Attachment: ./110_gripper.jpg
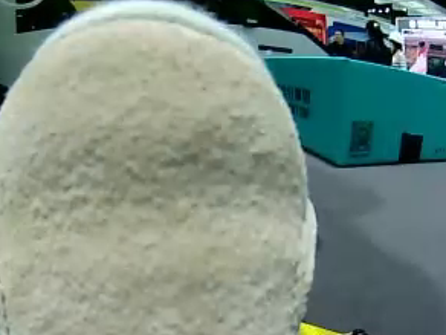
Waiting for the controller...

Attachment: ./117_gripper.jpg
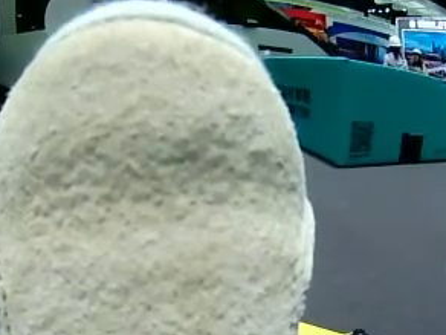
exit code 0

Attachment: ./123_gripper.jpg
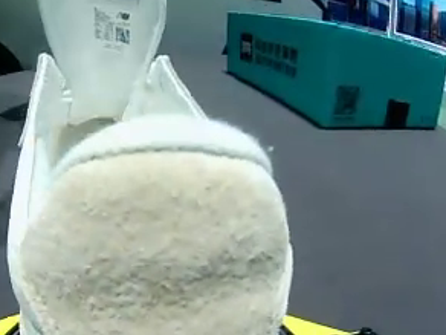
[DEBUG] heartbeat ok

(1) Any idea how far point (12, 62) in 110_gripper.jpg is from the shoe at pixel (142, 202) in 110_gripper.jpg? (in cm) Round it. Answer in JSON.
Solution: {"value_cm": 264}
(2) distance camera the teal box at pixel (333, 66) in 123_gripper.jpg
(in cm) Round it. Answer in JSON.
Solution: {"value_cm": 39}
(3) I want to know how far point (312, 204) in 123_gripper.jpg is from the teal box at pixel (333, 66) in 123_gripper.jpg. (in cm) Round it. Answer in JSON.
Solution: {"value_cm": 22}
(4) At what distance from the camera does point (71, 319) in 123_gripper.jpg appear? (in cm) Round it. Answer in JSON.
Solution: {"value_cm": 5}
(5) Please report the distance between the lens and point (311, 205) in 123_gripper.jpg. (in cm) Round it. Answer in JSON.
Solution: {"value_cm": 26}
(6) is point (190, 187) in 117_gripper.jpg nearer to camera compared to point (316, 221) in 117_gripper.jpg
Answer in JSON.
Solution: {"value": true}
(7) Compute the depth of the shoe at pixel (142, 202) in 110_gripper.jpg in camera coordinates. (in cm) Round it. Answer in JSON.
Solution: {"value_cm": 5}
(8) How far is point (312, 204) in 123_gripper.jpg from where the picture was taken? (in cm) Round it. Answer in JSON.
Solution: {"value_cm": 26}
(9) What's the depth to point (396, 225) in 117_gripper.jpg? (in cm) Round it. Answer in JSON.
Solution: {"value_cm": 26}
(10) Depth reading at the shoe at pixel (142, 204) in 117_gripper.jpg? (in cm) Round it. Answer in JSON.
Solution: {"value_cm": 5}
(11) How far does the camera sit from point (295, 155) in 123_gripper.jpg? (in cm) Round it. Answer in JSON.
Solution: {"value_cm": 34}
